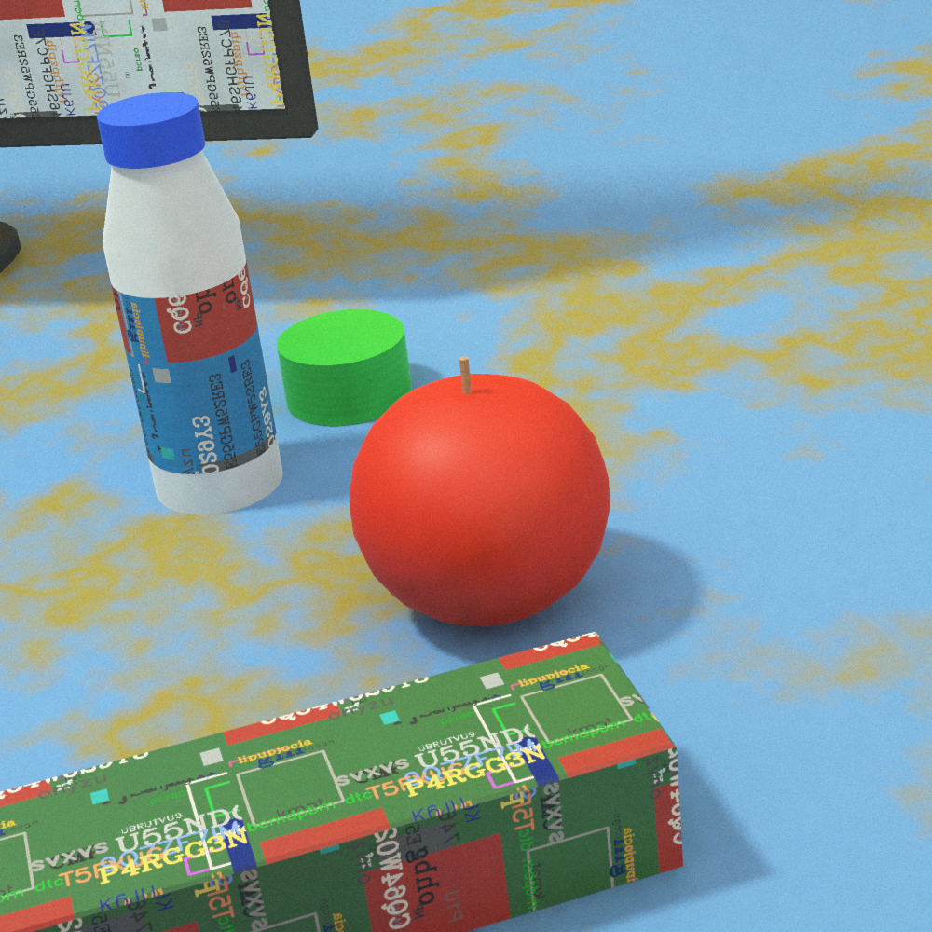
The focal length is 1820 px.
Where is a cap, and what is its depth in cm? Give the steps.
Position in the image: (344, 366)
Endpoints: (283, 378), (408, 357)
Size in the image = √((408 - 283)² + (378 - 357)²) = 127 px
True size ≈ 4.4 cm
Distance = focal length × true size / size in the image = 1820 × 4.4 / 127 = 63.1 cm
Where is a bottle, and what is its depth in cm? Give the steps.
Position in the image: (185, 309)
Endpoints: (143, 94), (226, 512)
Size in the image = √((226 - 143)² + (512 - 94)²) = 426 px
True size ≈ 13.2 cm
Distance = focal length × true size / size in the image = 1820 × 13.2 / 426 = 56.4 cm
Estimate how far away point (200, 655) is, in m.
0.513
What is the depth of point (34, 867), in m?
0.386
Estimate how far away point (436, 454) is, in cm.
47.5
